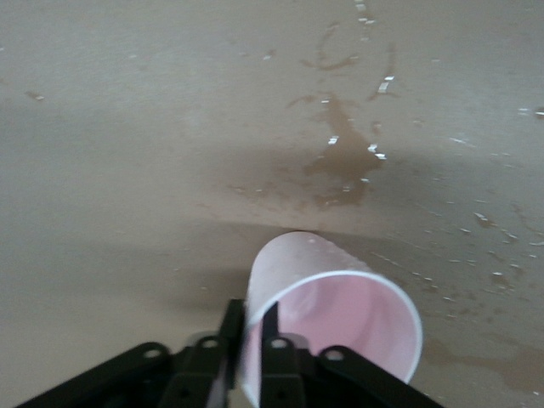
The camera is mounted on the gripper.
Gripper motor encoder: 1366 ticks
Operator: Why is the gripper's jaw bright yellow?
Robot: It isn't yellow; the gripper is black.
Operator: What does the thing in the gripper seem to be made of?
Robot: It looks like it's made of plastic.
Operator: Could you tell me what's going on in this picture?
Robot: A black robotic gripper is holding a pale pink cup over a light-coloured surface with splashes and puddles of brownish liquid on it.
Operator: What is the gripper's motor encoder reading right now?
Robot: The gripper motor encoder reads 1366 ticks.
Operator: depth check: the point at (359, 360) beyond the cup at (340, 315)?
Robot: No.
